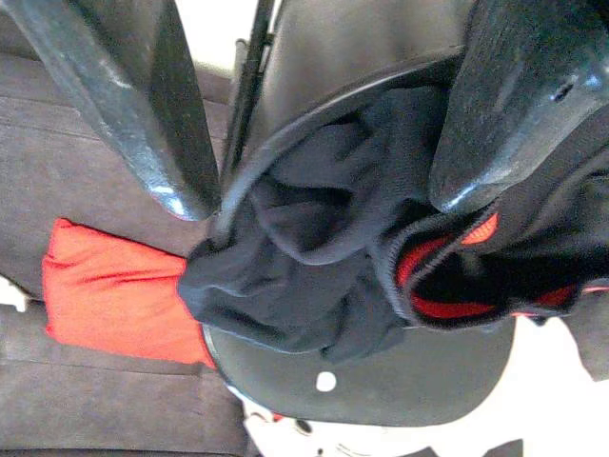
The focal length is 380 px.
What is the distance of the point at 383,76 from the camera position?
0.14 metres

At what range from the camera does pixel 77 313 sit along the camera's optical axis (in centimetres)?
66.3

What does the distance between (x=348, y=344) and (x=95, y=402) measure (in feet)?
2.45

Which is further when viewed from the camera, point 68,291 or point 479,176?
point 68,291

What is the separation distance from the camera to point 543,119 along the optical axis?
6.1cm

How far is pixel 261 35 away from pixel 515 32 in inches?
16.94

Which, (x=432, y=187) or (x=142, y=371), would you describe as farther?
(x=142, y=371)

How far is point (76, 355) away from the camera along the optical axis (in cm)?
82.1

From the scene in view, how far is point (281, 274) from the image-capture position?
0.923 feet

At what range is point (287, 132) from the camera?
159 millimetres

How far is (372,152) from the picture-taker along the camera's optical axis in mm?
139

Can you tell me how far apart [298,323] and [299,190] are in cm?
16.6

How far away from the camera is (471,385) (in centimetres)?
46.7

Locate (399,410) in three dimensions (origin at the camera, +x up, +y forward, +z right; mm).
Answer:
(-207, 442, 111)

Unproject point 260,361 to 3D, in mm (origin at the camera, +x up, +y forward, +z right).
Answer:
(-133, 396, -47)

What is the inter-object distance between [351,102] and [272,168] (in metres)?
0.06

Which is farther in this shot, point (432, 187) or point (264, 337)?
point (264, 337)
